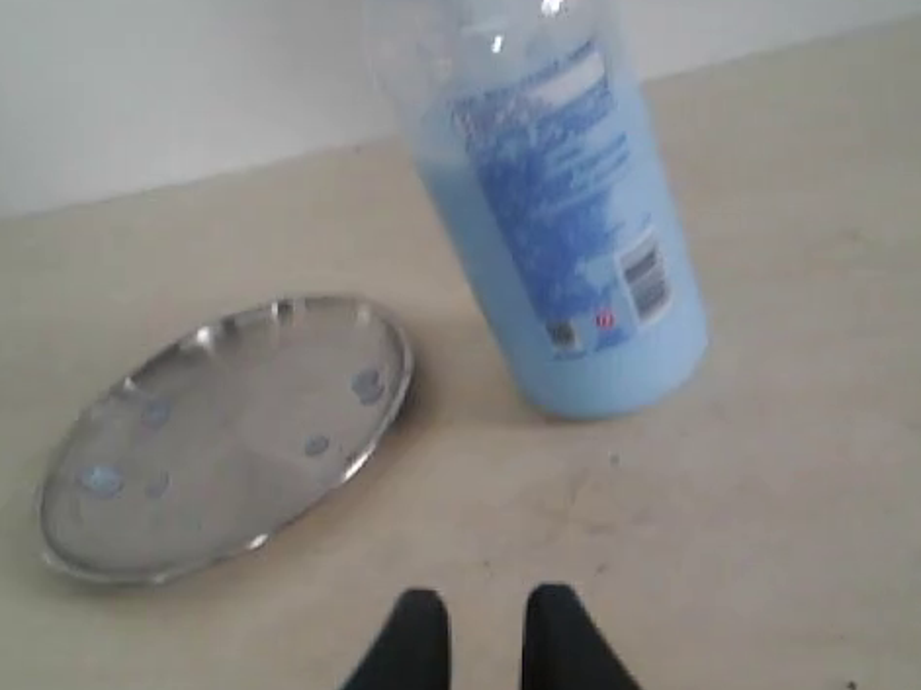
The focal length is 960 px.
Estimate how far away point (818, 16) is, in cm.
59.4
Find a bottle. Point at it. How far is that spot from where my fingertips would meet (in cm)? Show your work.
Where the fingertips would meet: pixel (483, 655), depth ≈ 12.0 cm
Bottle: pixel (501, 67), depth ≈ 30.5 cm
Forward = object depth − fingertip depth = 30.5 − 12.0 = 18.5 cm
Right of the fingertips ≈ 0.5 cm
Down from the fingertips ≈ -13.7 cm
Straight-line distance = √(forward² + right² + down²) = √(18.5² + 0.5² + (-13.7)²) = 23.0 cm
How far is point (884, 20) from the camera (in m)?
0.587
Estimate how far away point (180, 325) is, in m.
0.610
